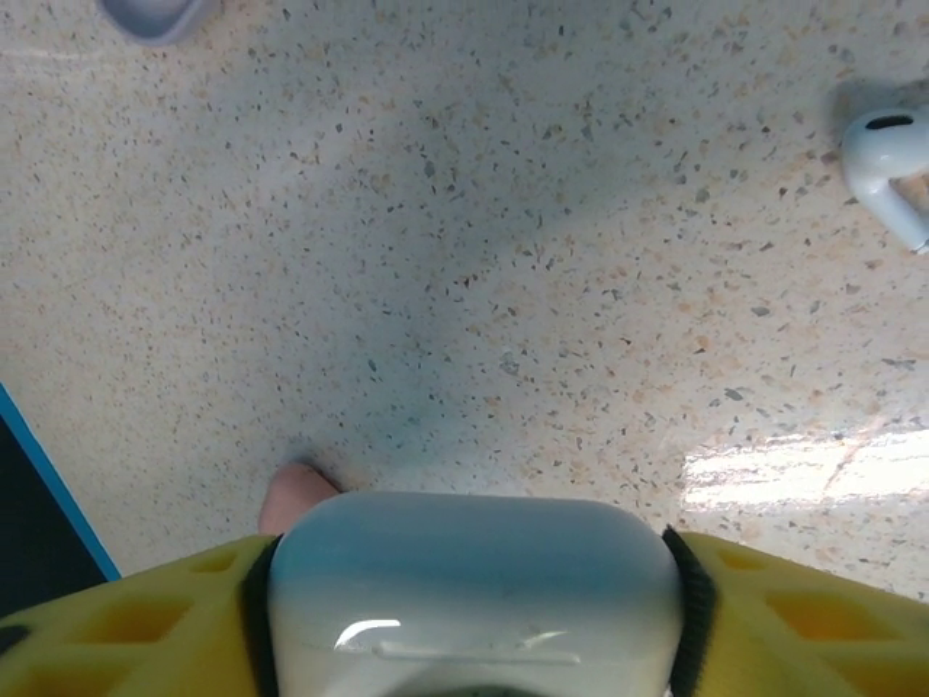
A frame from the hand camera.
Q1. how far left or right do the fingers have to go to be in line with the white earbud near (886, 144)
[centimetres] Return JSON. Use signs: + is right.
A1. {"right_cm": 8.5}

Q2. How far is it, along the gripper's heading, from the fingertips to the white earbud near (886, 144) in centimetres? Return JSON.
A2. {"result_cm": 5.5}

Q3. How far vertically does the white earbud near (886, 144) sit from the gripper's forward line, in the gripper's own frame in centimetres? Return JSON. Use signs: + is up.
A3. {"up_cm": 6.0}

